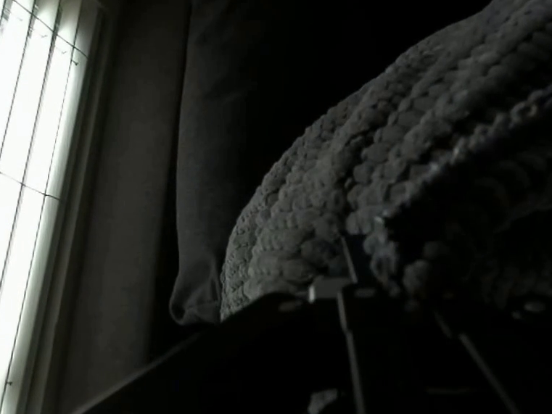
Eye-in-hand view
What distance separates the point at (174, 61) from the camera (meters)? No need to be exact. That's 0.84 meters.
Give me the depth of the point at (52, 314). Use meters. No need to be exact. Its depth is about 0.73 meters.
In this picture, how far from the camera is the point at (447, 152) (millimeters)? Approximately 141 millimeters.
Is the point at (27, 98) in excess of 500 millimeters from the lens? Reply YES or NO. YES
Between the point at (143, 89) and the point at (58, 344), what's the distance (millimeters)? Somewhere around 405 millimeters.
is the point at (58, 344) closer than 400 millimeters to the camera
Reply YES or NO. NO
